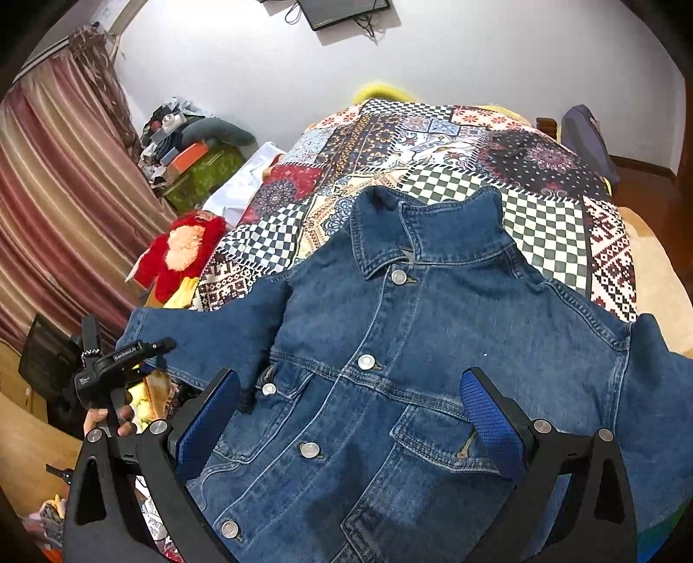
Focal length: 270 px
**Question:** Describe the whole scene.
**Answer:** A blue denim jacket is spread out on a bed with a patterned patchwork cover, and black gripper jaws with blue pads reach in from the bottom. On the left, a hand holds another black device near the jacket's sleeve. Striped curtains, a red plush toy and a pile of belongings are behind it on the left, against a pale wall.

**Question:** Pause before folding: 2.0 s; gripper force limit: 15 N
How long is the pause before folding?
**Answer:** The pause before folding is 2.0 s.

**Question:** Range to the patchwork bedspread @ (x=497, y=143)? Roughly is fine.
**Answer:** 39 cm

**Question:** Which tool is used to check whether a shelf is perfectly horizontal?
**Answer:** A spirit level

**Question:** Looking at this photo, would you say the red plush toy @ (x=182, y=251) is nearer to the camera than the blue denim jacket @ (x=412, y=346)? (Y/N)
**Answer:** N

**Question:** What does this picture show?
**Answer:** It shows a denim jacket laid out on a bed in a bedroom, with black gripper jaws held over it.

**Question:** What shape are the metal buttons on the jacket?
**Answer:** Round

